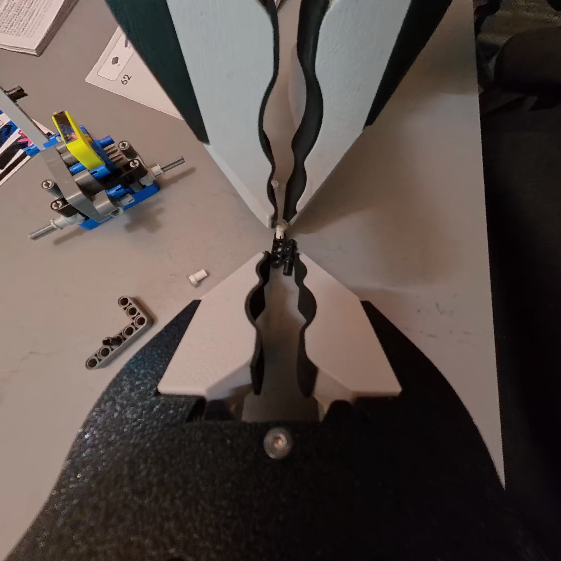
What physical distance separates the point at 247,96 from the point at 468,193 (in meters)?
0.173

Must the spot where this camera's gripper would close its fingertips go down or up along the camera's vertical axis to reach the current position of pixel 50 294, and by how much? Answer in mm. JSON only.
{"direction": "down", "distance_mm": 23}

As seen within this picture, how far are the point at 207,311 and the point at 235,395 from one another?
0.034 meters

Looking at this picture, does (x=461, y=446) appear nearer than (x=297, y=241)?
Yes

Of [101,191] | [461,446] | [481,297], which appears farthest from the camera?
[481,297]

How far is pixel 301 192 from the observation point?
11.3cm

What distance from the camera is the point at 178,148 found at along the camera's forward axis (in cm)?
17.3

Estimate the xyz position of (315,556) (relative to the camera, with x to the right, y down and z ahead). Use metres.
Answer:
(0.005, 0.043, 0.037)

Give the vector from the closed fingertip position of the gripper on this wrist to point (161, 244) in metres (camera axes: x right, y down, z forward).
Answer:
(-0.078, -0.009, 0.002)

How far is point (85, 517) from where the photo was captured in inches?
1.59

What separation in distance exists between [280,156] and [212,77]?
0.366 feet

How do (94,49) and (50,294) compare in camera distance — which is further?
(94,49)

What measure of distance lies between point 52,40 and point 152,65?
25.0 cm

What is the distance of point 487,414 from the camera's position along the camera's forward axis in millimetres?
133

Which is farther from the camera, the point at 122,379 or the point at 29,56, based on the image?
the point at 29,56

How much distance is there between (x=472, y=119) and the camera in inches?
7.27

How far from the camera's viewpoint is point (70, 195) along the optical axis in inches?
4.65

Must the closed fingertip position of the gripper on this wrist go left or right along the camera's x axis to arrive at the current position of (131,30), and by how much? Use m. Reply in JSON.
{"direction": "left", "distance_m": 0.037}

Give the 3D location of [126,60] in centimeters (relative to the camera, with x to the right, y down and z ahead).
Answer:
(-12.4, -17.7, 19.0)

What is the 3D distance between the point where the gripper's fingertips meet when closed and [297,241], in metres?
0.017

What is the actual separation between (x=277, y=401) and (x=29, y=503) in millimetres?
133

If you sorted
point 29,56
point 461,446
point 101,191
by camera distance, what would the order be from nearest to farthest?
point 461,446 < point 101,191 < point 29,56

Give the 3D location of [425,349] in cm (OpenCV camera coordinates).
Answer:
(8.7, 4.1, 14.2)

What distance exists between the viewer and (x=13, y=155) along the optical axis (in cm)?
16.8

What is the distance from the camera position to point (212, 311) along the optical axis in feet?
0.298

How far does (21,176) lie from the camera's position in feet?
0.539

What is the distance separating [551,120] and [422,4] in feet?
0.685
